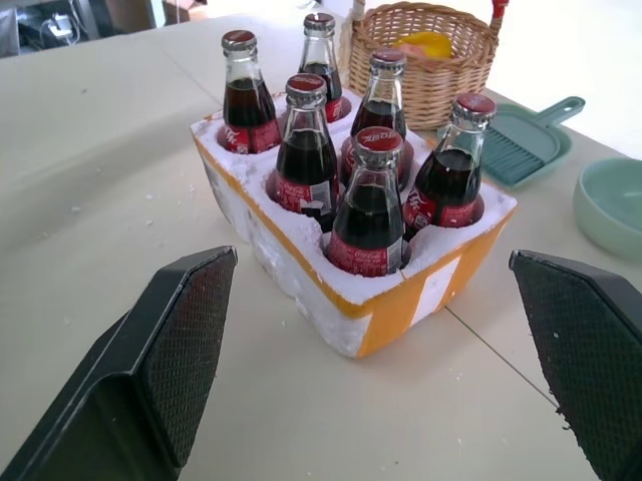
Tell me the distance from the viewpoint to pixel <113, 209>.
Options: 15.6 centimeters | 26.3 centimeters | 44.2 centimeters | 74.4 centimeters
44.2 centimeters
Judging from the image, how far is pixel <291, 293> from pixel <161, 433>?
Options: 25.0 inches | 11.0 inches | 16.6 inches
11.0 inches
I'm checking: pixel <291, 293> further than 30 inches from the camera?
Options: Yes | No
No
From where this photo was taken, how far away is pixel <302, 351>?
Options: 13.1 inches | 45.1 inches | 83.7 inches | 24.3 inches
13.1 inches
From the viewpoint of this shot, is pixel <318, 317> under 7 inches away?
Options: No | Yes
No
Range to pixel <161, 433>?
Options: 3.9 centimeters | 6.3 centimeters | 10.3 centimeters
6.3 centimeters
